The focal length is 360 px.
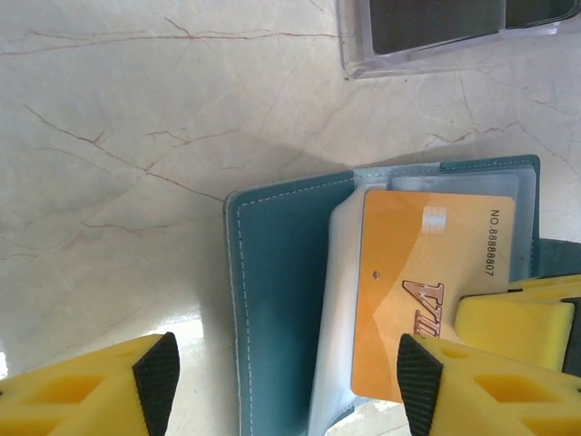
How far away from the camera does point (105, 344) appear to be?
103mm

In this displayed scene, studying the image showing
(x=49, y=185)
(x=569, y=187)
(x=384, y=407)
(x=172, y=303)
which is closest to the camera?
(x=49, y=185)

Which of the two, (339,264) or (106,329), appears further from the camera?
(339,264)

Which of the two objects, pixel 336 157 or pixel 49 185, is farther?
pixel 336 157

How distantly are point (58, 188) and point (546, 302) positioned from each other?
0.466ft

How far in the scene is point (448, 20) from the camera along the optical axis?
107mm

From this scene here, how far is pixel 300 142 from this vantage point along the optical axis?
123mm

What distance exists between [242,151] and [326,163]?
0.033 m

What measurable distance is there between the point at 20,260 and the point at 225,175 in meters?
0.058

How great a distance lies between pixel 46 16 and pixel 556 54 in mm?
233

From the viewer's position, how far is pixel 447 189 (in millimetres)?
140

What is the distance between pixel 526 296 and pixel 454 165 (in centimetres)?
5.7

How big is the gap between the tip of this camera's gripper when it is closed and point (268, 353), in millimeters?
36

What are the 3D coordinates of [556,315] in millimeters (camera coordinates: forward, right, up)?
(103, 79, -28)

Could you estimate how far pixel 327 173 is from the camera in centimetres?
13.0

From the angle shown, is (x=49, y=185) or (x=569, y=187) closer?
(x=49, y=185)

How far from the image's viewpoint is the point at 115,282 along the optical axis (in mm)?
101

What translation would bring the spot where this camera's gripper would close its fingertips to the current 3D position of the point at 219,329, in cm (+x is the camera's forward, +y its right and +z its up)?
(2.7, -2.3, -0.2)

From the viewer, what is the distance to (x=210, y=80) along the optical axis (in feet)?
0.343

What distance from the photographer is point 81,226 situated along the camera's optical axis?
0.310 feet

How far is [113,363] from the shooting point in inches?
2.85

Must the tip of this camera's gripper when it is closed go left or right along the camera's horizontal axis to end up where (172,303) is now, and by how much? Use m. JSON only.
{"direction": "left", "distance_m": 0.036}

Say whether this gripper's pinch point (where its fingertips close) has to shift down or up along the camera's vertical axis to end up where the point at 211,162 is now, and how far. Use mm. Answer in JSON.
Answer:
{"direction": "up", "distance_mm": 53}

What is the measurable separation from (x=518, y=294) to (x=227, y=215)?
0.102 metres

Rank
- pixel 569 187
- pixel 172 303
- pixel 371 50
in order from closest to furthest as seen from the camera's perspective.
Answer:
pixel 172 303, pixel 371 50, pixel 569 187

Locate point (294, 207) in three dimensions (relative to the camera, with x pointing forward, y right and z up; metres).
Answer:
(0.123, 0.003, 0.004)

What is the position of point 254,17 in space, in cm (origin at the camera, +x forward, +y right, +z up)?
(10.8, -0.9, 6.1)
